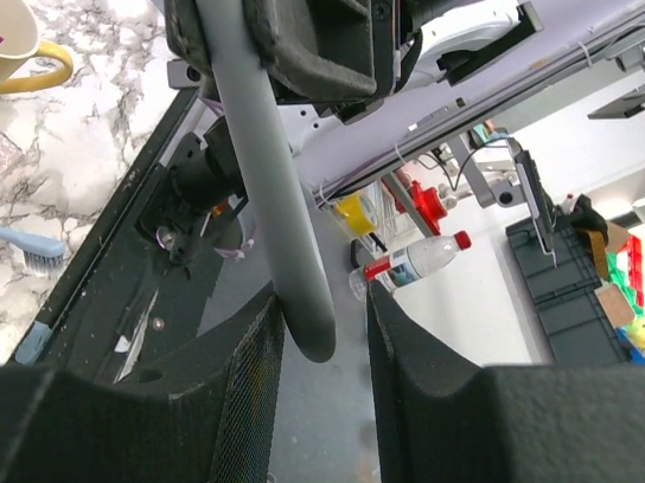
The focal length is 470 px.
<question>Guess how far the spot at pixel column 138, row 257 is from the lens. In centimeters, please.</question>
<answer>46.9 cm</answer>
<question>Which has more distance from the camera: the spot at pixel column 426, row 29 or the spot at pixel column 390, row 219?</question>
<answer>The spot at pixel column 390, row 219</answer>
<question>what is distance of the spot at pixel column 262, row 167 to the camera
In centimeters, please.</question>
<answer>9.3 cm</answer>
<question>hey which is further back, the spot at pixel column 537, row 111 or the spot at pixel column 582, row 27</question>
<answer>The spot at pixel column 537, row 111</answer>
